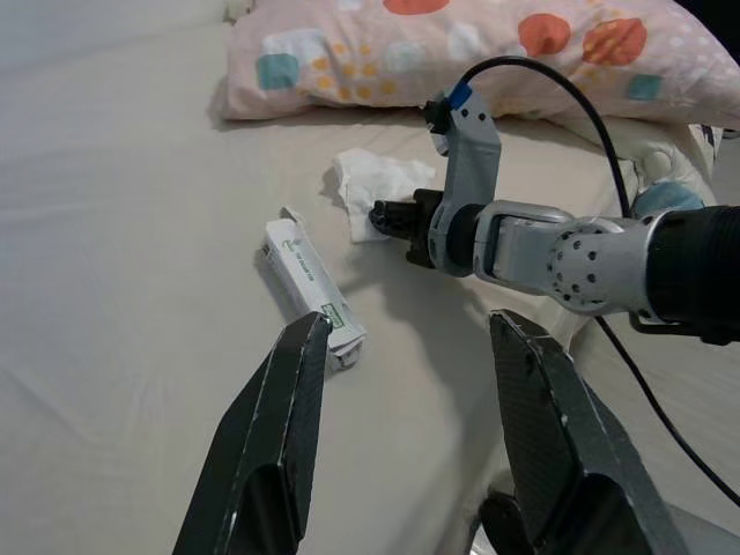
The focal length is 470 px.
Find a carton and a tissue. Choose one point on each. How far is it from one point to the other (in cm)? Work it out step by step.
Carton: pixel (310, 288), depth ≈ 37.0 cm
Tissue: pixel (376, 186), depth ≈ 48.9 cm
Offset in the image plane ≈ 11.6 cm
Depth offset = 48.9 - 37.0 = 11.9 cm
Total distance = √(offset in the image plane² + depth offset²) = √(11.6² + 11.9²) = 16.6 cm
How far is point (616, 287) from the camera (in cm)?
26.1
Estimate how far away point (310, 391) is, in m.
0.089
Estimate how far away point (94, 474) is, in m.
0.302
